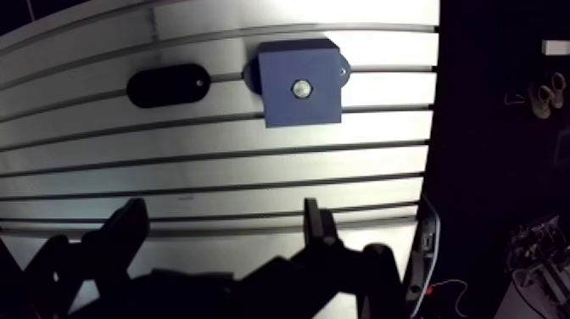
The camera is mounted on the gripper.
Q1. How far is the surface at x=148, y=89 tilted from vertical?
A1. 75°

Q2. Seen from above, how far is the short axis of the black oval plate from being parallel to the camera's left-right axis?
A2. 90°

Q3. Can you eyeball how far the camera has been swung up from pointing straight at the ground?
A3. 29°

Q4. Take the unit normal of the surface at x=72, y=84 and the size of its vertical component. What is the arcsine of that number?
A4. 90°

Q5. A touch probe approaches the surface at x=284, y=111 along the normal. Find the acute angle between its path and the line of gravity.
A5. 1°

